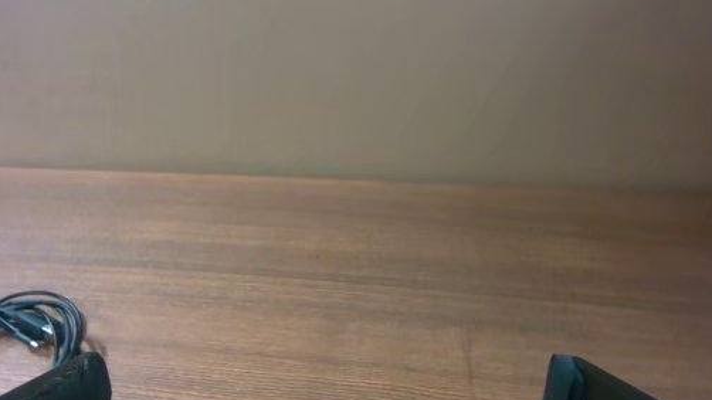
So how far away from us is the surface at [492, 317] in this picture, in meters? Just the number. 0.386
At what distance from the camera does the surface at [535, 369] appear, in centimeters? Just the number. 33.7
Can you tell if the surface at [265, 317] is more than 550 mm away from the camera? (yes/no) no
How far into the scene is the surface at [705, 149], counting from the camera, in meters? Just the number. 0.602
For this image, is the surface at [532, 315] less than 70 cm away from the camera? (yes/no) yes
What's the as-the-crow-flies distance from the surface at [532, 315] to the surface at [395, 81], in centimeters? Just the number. 33.0
